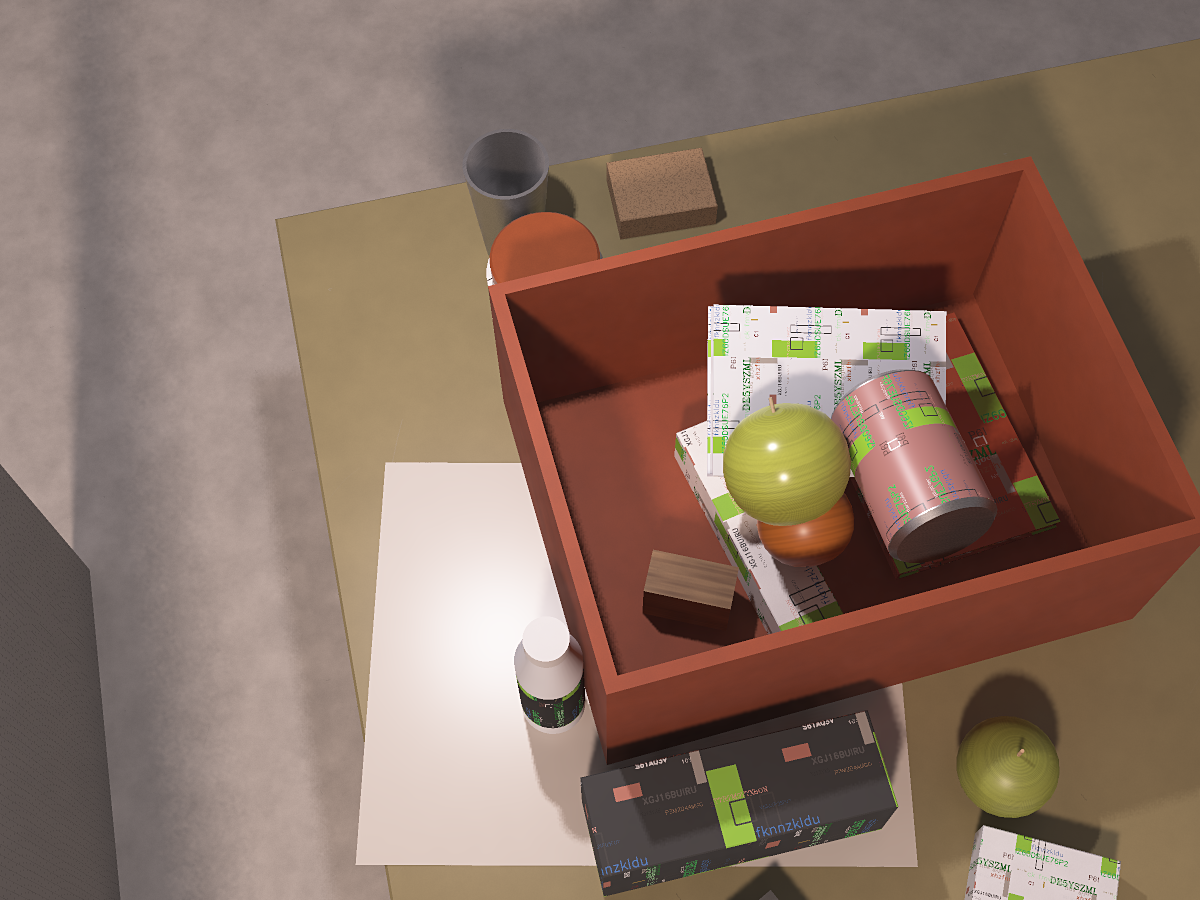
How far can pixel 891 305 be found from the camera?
120.4cm

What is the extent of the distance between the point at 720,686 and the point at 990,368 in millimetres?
393

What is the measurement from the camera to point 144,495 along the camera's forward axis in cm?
184.3

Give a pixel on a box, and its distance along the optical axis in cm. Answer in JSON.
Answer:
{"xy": [661, 193], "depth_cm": 124.2}

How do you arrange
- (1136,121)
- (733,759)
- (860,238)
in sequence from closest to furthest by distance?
(733,759)
(860,238)
(1136,121)

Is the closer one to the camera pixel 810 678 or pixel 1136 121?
pixel 810 678

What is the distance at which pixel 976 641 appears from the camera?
1.04 metres

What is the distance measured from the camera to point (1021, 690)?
42.67 inches

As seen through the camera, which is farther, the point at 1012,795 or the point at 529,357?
the point at 529,357

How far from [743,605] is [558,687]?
18.9 cm

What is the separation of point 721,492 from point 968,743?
0.25 metres

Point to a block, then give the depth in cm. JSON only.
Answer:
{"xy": [689, 590], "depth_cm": 106.6}

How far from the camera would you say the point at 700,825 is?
97.2 cm

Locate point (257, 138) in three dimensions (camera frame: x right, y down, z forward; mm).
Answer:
(-471, -428, 2078)

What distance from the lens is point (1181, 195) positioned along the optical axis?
1.27 meters

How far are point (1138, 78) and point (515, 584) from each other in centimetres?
71.4

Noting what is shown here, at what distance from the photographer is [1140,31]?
7.055 feet

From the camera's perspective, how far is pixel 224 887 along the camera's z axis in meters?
1.64

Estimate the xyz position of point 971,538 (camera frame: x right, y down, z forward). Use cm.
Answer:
(24.2, 5.8, 98.2)
